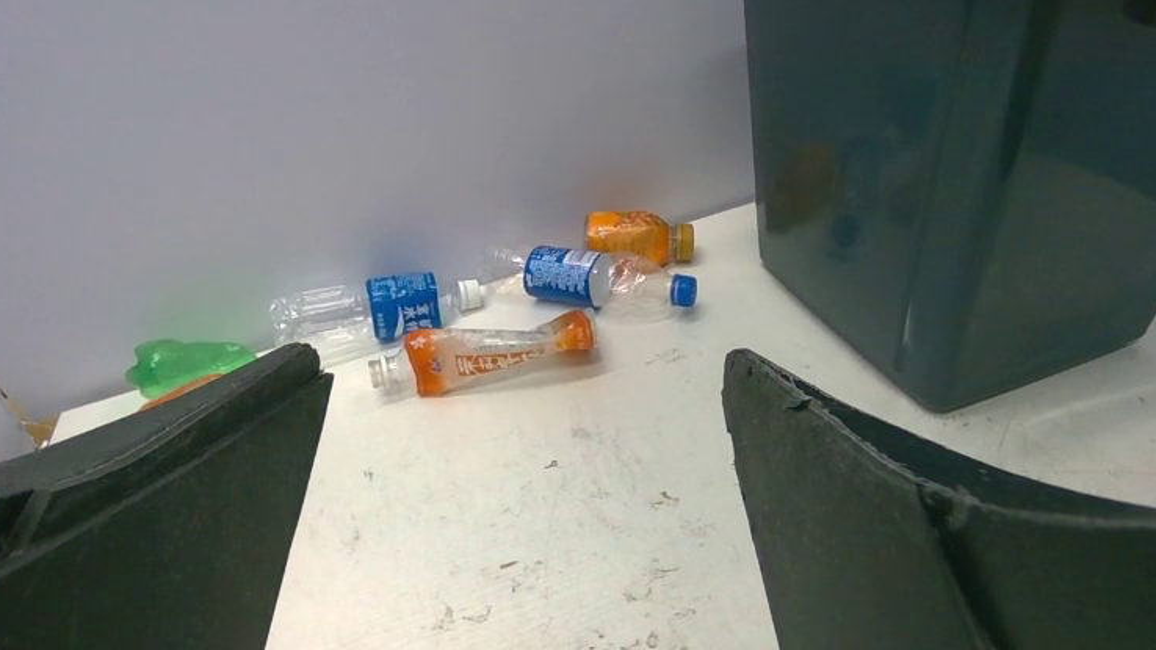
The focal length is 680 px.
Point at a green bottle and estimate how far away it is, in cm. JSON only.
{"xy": [174, 364], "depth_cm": 65.0}
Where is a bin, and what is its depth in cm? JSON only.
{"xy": [982, 63], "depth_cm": 36.3}
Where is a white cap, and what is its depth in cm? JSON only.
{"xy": [470, 290], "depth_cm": 72.1}
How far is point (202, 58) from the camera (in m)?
0.572
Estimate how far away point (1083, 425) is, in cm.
49.7
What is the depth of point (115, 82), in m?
0.561
